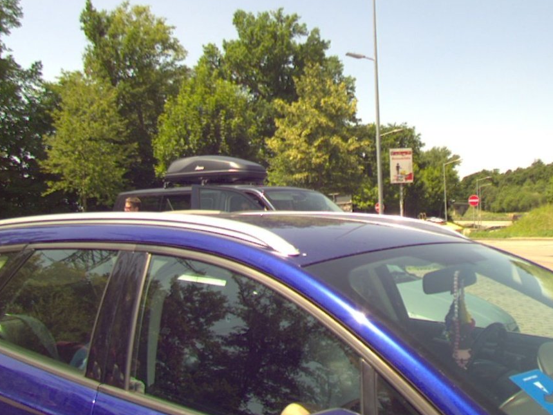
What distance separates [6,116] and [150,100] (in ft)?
41.6

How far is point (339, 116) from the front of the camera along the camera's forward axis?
83.4 feet

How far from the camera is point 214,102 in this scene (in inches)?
1396

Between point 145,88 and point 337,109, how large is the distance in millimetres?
30565

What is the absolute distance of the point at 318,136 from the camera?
2436 cm

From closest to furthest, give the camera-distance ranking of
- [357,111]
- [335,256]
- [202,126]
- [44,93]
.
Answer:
[335,256] < [357,111] < [202,126] < [44,93]

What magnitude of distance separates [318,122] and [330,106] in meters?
1.13

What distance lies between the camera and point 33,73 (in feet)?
140

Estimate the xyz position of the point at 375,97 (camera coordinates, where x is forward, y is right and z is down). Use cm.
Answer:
(2714, 422, -451)

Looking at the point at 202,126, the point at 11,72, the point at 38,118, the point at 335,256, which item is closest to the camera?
the point at 335,256

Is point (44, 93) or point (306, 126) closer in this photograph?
point (306, 126)

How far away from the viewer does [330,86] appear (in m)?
25.3

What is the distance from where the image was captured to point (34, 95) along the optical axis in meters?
43.1

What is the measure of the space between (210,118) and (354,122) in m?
12.7

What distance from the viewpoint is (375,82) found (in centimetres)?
2714

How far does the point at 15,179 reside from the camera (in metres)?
37.8

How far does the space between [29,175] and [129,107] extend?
10393mm

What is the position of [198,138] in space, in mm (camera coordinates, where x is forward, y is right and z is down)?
(34193, -4138, -3566)

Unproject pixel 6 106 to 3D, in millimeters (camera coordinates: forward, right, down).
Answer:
(38691, -16180, -5867)

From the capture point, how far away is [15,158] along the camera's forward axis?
4184 centimetres

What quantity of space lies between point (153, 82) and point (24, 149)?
620 inches

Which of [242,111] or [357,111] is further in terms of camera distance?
[242,111]

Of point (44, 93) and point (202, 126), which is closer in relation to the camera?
point (202, 126)
